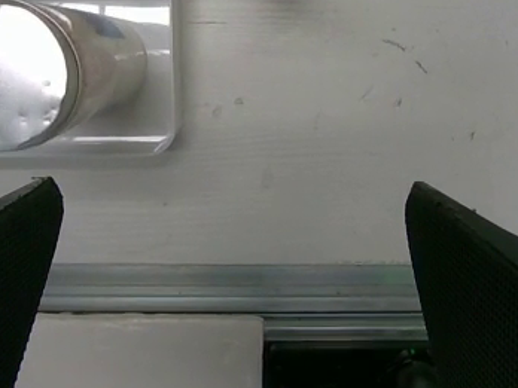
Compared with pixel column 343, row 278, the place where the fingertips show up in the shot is higher.
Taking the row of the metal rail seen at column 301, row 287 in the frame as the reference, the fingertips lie above it.
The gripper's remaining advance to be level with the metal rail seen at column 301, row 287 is 8.2 centimetres.
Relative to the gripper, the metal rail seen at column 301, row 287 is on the right.
